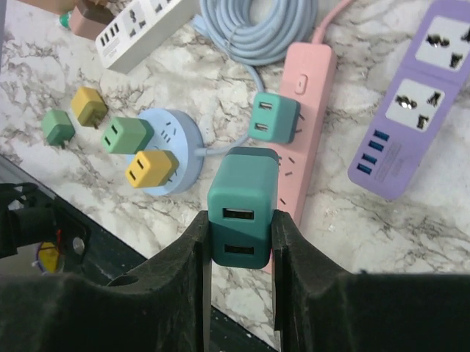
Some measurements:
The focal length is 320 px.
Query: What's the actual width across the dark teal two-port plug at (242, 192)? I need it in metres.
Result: 0.025 metres
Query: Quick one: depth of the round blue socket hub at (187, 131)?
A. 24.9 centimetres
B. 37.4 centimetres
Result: B. 37.4 centimetres
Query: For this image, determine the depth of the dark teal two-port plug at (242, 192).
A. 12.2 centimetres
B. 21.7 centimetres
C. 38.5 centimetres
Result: A. 12.2 centimetres
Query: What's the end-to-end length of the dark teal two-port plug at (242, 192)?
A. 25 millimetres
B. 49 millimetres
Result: B. 49 millimetres
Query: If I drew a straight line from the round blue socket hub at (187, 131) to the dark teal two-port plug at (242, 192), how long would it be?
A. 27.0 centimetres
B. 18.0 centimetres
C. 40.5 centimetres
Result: A. 27.0 centimetres
